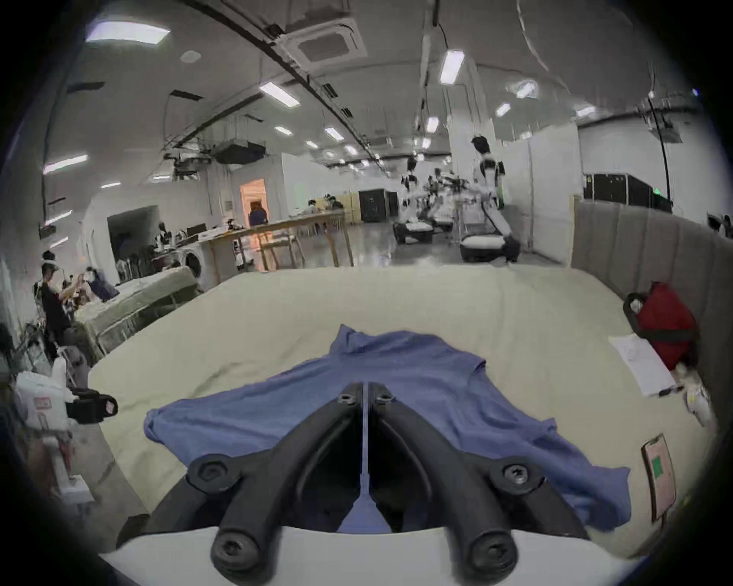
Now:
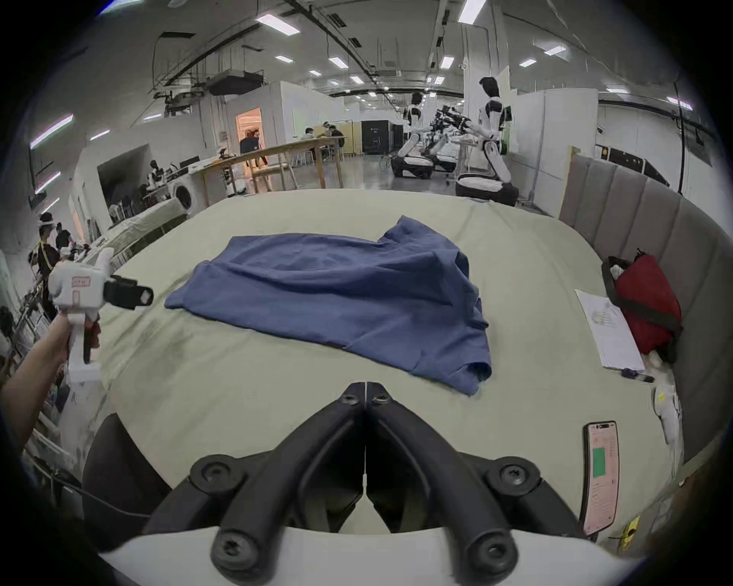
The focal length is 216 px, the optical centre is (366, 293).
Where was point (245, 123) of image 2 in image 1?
[249, 193]
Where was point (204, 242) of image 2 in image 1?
[232, 328]
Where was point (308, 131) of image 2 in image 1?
[311, 202]
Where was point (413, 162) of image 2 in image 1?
[415, 228]
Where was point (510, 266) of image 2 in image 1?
[554, 334]
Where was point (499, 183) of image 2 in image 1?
[501, 238]
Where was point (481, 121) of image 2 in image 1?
[477, 180]
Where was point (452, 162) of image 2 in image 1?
[449, 222]
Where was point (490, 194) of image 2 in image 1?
[497, 252]
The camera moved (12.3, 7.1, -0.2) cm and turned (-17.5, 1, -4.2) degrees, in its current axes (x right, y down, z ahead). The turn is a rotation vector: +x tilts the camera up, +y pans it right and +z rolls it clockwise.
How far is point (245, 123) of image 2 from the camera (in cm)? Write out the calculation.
Match in image 1: (249, 193)
Lens distortion: too large to triangulate
Depth by eye: about 521.9 cm
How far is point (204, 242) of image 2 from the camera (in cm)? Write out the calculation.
Match in image 1: (232, 328)
Lens distortion: too large to triangulate
Depth by eye: about 62.0 cm
